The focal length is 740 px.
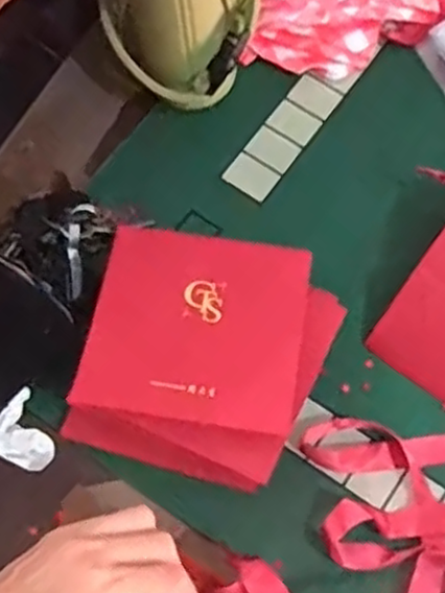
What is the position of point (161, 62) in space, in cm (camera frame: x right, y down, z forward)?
(-4.5, -17.2, 57.1)

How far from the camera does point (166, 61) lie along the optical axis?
1.865 ft

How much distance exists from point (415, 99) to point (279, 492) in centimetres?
33.9

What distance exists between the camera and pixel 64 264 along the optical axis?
545 mm

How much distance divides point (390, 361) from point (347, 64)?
255 mm

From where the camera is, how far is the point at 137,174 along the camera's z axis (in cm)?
59.7

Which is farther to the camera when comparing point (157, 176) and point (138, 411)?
point (157, 176)

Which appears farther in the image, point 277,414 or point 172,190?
point 172,190

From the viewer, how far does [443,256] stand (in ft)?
1.72

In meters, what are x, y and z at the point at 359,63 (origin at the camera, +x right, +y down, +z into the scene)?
(0.113, -0.189, 0.629)

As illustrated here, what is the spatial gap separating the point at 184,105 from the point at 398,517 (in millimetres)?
355

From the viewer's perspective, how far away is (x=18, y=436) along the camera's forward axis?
19.80 inches

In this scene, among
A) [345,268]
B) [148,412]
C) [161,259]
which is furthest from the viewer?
[345,268]

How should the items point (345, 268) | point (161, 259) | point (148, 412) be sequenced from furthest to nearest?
point (345, 268)
point (161, 259)
point (148, 412)

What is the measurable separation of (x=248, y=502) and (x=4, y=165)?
326mm

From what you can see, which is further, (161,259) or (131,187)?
(131,187)

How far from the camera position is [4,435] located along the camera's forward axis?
0.51 meters

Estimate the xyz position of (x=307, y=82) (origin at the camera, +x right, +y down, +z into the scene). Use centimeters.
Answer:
(7.0, -17.3, 62.7)

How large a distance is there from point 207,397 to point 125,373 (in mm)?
55

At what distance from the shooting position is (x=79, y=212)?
1.793ft

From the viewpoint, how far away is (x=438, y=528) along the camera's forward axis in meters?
0.49

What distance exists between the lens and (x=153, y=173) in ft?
1.96

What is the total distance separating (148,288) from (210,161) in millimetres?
141
